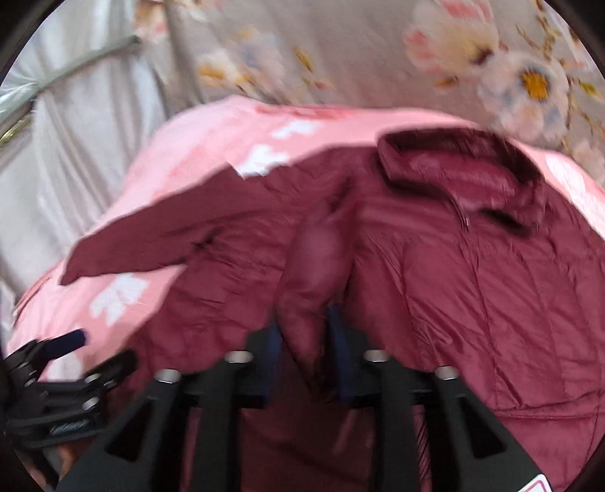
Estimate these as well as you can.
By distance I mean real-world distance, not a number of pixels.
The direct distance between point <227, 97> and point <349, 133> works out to 40.3 cm.
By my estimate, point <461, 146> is 24.3 cm from the camera.
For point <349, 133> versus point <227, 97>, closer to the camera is point <349, 133>.
